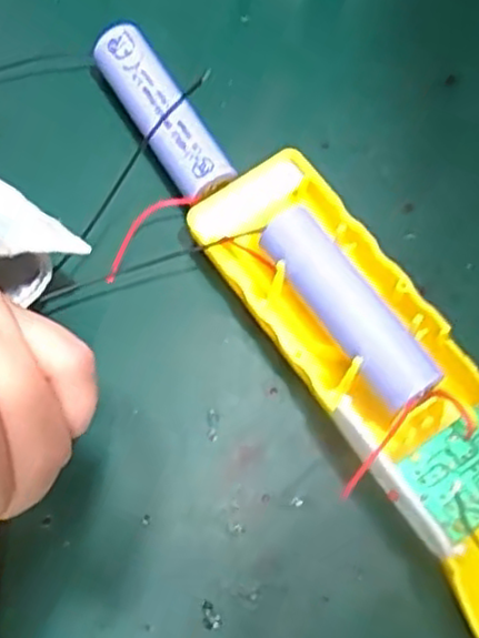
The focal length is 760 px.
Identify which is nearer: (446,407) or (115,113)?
(446,407)

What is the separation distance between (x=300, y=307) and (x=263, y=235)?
0.96 inches

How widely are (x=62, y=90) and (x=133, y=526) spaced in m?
0.157

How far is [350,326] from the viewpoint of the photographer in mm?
218

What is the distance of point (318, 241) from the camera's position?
0.740 ft

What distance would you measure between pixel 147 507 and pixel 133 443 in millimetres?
21

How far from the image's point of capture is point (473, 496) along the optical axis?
203mm

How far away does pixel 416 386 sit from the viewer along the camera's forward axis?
20.8 cm

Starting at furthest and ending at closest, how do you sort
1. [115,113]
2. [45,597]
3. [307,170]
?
1. [115,113]
2. [307,170]
3. [45,597]

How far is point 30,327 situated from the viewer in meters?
0.188

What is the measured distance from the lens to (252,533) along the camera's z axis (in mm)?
223

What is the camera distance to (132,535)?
0.221m

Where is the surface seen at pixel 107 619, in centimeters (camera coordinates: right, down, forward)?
(-3.9, 8.8, 21.4)

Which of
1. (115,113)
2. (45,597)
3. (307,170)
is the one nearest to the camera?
(45,597)

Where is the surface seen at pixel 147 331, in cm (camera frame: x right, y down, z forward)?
(-3.1, 0.4, 25.0)

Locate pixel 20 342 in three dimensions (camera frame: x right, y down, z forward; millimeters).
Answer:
(-54, 6, 184)

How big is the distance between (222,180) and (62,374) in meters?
0.091

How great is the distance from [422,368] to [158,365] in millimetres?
84

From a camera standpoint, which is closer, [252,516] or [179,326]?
[252,516]

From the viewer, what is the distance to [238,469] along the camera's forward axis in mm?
229

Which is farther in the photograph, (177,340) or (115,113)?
(115,113)

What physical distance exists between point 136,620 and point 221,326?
9.5cm

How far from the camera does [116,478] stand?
0.228 m
